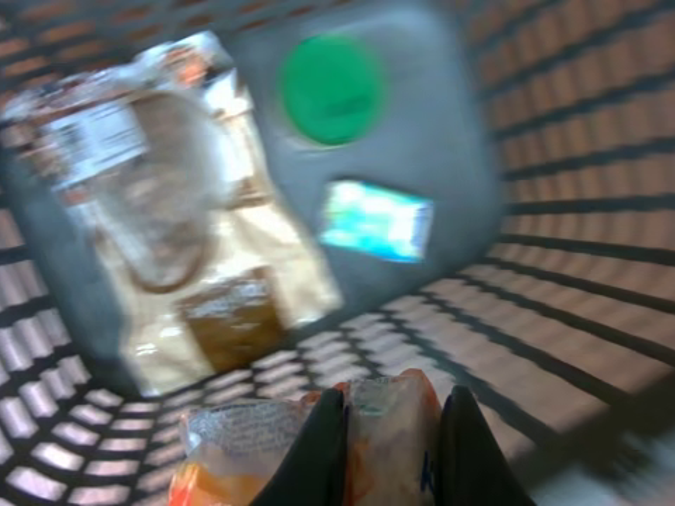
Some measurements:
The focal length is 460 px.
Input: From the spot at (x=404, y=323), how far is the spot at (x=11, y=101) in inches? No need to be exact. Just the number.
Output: 12
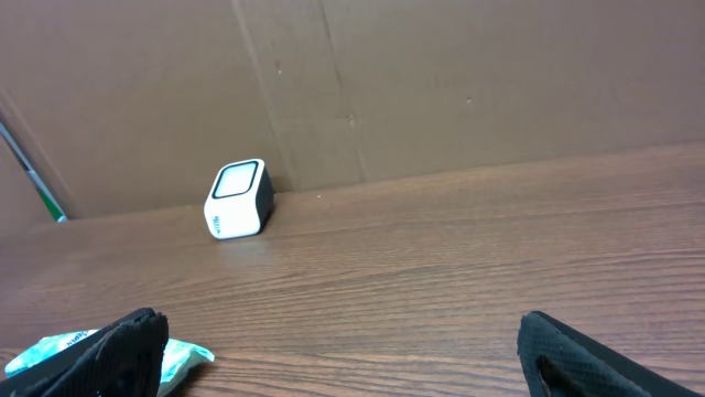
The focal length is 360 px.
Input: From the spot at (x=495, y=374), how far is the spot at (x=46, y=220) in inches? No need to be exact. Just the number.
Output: 46
